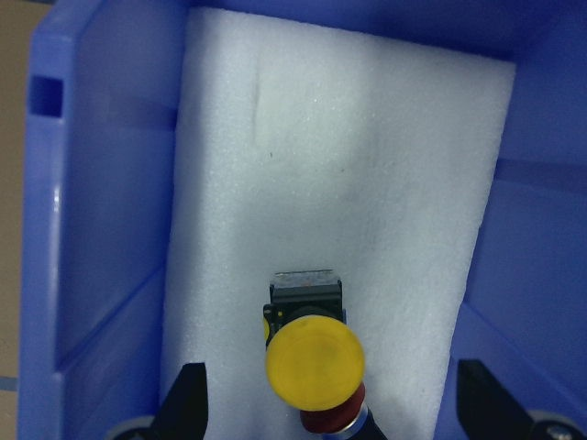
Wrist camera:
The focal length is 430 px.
How wide is the yellow button at (315, 361) from the gripper's point of view? Report lengths in inches. Answer in JSON.
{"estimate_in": 1.5}
how far away is the yellow button at (315, 361) from the camera in this shot
Report lengths in inches. Answer in JSON.
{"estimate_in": 6.3}
